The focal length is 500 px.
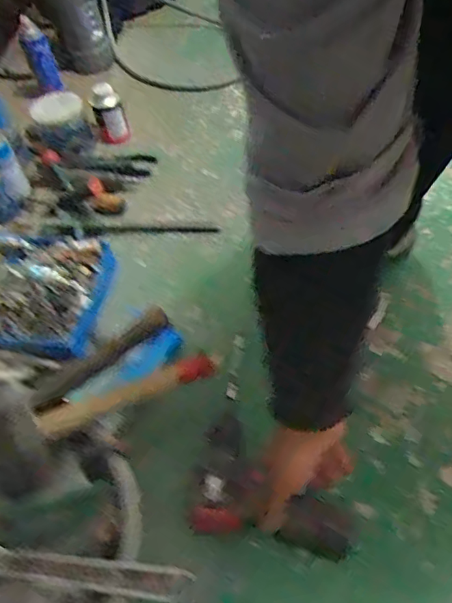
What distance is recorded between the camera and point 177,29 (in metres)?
1.508

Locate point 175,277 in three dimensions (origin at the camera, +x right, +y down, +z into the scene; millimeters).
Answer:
(-86, -41, 883)

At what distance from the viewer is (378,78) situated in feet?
0.882

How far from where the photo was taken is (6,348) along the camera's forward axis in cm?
77.7

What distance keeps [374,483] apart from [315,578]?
0.451 ft

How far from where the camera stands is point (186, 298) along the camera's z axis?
2.828 ft

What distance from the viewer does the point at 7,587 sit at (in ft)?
1.599

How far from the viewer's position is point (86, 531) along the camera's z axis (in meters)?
0.523

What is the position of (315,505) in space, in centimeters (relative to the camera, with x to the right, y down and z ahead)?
(11.3, 25.6, 61.6)

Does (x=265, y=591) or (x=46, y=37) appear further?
(x=46, y=37)

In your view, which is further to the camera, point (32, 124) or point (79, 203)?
point (32, 124)

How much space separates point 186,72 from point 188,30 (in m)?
0.124

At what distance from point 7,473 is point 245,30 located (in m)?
0.527

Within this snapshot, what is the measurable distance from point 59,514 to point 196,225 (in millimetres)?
569

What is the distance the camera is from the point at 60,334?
761 mm

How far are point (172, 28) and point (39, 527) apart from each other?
141.3 centimetres

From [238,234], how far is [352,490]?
0.505 m

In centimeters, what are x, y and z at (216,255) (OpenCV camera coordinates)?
(-1.6, -8.3, 92.4)

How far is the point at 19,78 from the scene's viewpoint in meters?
1.324

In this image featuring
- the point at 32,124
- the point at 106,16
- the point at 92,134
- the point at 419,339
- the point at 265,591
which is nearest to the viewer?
the point at 265,591

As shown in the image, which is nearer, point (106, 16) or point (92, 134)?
point (92, 134)

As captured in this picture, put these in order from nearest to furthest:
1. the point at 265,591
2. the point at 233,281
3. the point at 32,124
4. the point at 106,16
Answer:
the point at 265,591, the point at 233,281, the point at 32,124, the point at 106,16

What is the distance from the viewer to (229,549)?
1.878ft
